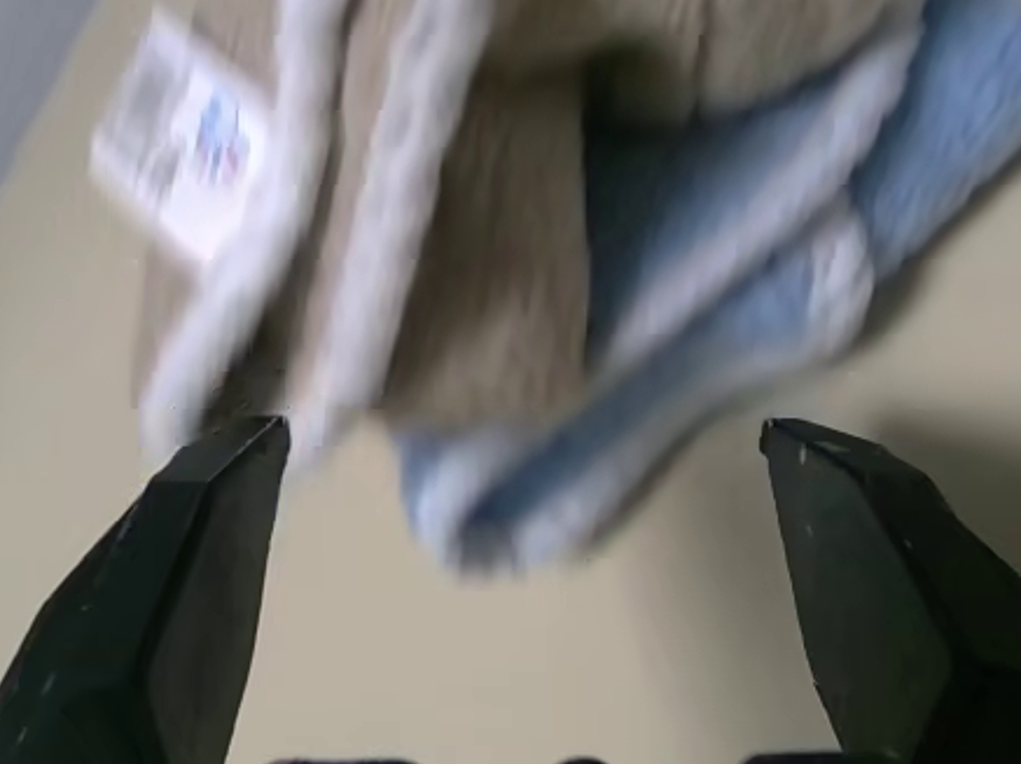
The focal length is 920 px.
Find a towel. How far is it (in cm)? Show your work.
Location: (725, 267)
Endpoints: (661, 131), (833, 355)
Span in pixels = √((833 - 661)² + (355 - 131)²) = 282 px
True span ≈ 5.1 cm
Distance from the camera = focal length × true span / span in pixels = 920 × 5.1 / 282 = 16.6 cm
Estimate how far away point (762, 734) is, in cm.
16.5
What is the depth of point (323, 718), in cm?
25.5
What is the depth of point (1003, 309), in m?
0.162
